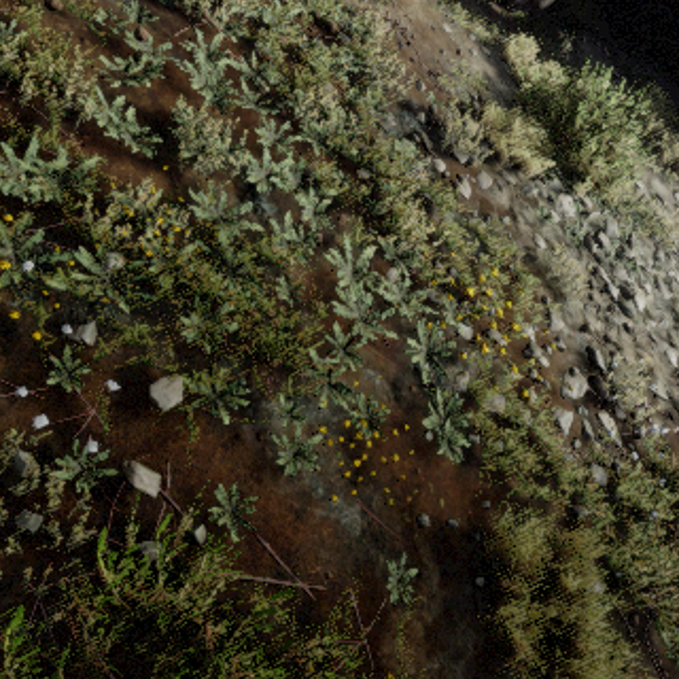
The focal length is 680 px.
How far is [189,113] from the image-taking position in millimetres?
3711

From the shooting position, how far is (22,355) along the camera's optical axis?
267 cm

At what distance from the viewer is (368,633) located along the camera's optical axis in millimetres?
2780

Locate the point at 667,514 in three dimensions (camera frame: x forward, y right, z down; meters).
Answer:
(3.93, 2.00, 1.07)

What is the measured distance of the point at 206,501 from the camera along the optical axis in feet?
8.96

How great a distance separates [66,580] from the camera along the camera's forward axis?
235cm

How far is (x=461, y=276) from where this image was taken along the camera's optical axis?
424 centimetres

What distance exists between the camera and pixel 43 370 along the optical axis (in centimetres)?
268

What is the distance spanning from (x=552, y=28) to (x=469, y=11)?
4.99 feet

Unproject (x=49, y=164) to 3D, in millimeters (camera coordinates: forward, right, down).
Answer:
(3095, -1236, -754)

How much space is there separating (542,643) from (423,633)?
713 millimetres

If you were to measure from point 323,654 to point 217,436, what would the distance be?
3.20ft

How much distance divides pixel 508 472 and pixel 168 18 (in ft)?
10.6

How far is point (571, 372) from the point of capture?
4.37 metres

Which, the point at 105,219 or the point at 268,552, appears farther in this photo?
the point at 105,219

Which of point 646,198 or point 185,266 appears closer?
point 185,266

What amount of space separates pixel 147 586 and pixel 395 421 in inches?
56.9

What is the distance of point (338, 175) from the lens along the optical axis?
406 centimetres

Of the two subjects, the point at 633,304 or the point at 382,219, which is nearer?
the point at 382,219

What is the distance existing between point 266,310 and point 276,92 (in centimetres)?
165

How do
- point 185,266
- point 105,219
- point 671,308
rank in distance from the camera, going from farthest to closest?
point 671,308 → point 185,266 → point 105,219

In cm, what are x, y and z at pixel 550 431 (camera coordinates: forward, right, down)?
(384, 124, 54)

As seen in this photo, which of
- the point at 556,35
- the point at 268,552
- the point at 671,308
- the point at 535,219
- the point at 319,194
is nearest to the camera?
the point at 268,552
